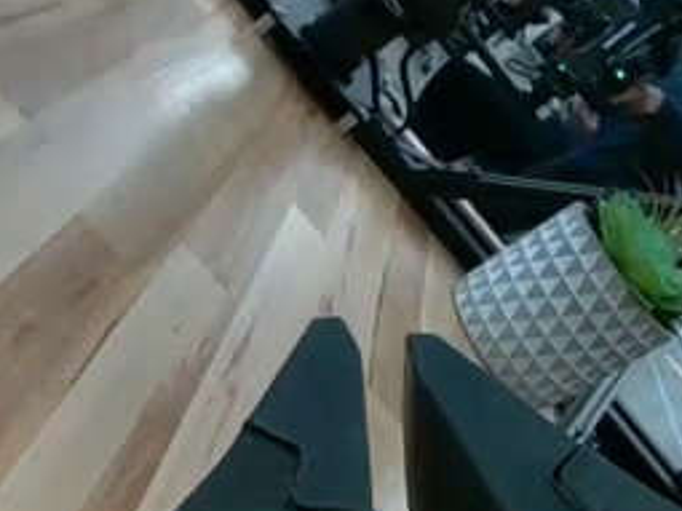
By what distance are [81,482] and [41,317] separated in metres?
0.067

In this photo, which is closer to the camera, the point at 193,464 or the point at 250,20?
the point at 193,464

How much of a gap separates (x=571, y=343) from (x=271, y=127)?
286 millimetres

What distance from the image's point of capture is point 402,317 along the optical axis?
0.625 m

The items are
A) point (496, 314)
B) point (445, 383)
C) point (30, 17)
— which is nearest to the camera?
point (445, 383)

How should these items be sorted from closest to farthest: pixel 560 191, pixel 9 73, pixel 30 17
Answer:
pixel 9 73 < pixel 30 17 < pixel 560 191

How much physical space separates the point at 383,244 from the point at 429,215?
5.10 inches

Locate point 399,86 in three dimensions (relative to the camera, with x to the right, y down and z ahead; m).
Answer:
(0.055, -0.157, 0.803)

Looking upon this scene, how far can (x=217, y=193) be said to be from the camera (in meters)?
0.500

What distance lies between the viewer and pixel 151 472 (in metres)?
0.324

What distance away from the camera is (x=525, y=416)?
0.081 m

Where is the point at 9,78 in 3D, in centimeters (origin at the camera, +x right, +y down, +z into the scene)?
(-15.3, -8.1, 39.6)

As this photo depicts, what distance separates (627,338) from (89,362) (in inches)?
18.41

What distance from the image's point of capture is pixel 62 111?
16.37 inches

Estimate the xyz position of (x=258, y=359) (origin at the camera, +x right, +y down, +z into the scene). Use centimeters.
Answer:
(-4.1, 5.1, 43.0)

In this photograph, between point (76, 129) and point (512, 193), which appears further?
point (512, 193)

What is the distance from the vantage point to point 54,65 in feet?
1.430

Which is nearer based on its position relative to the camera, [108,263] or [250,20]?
[108,263]

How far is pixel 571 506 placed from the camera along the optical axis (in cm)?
6.4

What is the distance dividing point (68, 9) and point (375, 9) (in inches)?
12.51

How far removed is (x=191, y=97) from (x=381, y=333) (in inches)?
7.71

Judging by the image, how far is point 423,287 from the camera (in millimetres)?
701

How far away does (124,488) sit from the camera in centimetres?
30.8
